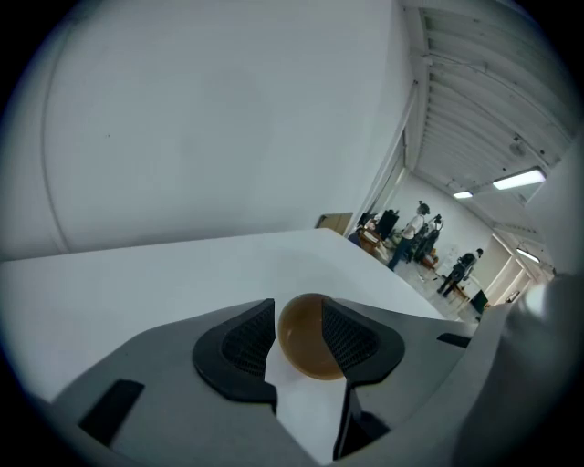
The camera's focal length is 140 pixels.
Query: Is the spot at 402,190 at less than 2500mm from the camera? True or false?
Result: False
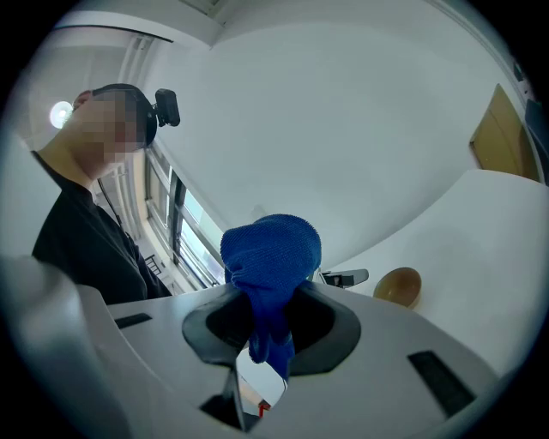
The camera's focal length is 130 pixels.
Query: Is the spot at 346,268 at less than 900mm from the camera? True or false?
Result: True
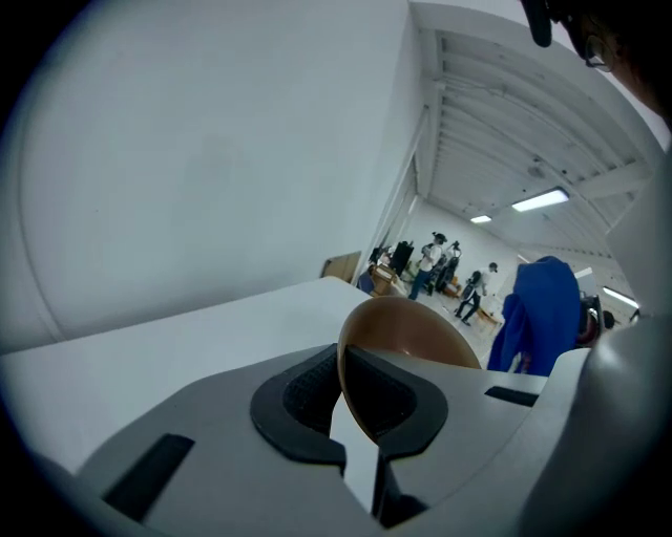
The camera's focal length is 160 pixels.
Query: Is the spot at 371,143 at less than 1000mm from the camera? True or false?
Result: True
